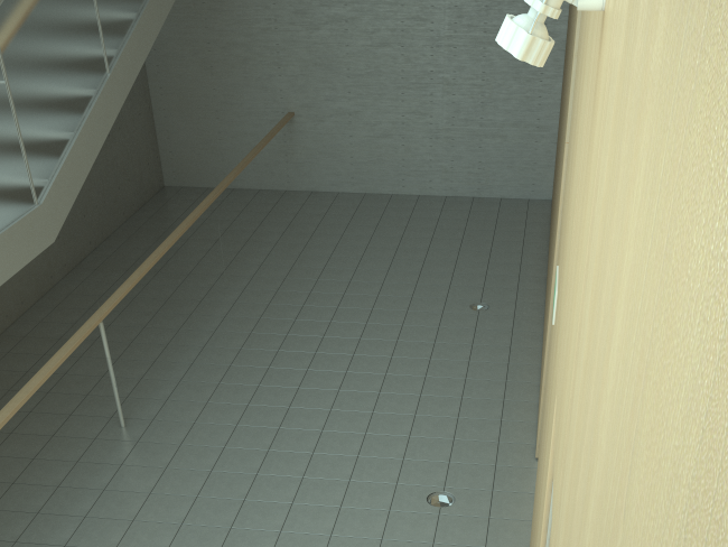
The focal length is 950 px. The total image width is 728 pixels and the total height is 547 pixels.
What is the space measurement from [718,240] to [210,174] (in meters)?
12.4

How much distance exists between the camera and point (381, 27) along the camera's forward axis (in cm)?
1176

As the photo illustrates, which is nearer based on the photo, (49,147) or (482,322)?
(49,147)

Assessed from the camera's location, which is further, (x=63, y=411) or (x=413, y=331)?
(x=413, y=331)

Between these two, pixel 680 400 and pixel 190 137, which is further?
pixel 190 137

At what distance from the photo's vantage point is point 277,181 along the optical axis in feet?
41.1

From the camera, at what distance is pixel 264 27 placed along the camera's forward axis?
1198 cm

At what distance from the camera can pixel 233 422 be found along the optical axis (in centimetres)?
719

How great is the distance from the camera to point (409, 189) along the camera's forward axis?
12274mm

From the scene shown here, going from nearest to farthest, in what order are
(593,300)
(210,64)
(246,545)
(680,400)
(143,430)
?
(680,400)
(593,300)
(246,545)
(143,430)
(210,64)

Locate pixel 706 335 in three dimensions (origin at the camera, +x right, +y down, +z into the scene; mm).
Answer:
(179, 30, 512)

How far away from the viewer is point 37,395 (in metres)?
7.68

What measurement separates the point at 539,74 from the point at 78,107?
19.7ft

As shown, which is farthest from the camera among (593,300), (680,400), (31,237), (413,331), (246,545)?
(413,331)

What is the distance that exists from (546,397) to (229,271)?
5813 millimetres

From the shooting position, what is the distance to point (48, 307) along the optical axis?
9319 mm

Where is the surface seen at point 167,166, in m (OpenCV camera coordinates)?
(-2.36, -1.18, 12.72)

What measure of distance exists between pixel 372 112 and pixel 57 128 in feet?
18.9

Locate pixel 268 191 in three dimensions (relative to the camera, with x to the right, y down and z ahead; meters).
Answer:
(-1.14, -0.91, 12.53)

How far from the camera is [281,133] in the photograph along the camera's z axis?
486 inches

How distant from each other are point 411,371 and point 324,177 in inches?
194

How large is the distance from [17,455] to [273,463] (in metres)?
1.83

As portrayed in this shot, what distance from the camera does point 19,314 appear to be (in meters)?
9.13
